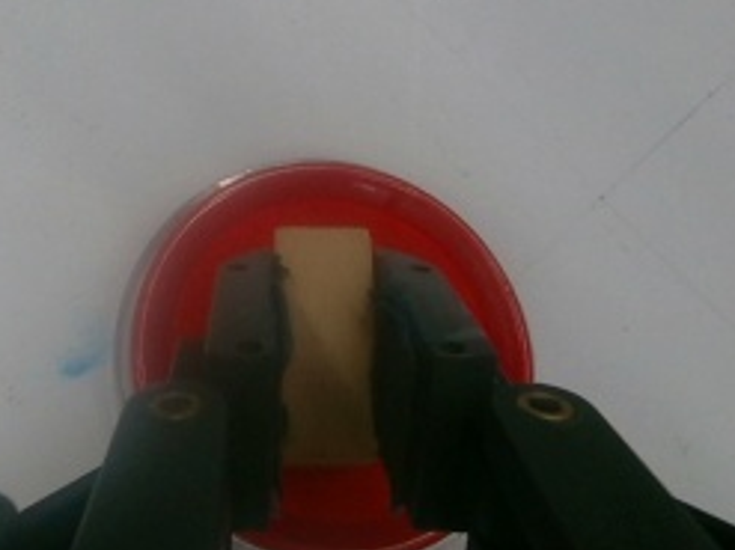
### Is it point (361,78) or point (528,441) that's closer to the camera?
point (528,441)

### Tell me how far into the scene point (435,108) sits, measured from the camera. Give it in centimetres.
around 16.5 centimetres

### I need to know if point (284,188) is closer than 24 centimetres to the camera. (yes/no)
yes

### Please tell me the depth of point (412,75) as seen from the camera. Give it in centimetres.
around 16.6 centimetres

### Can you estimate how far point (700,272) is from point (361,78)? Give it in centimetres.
around 9.5 centimetres

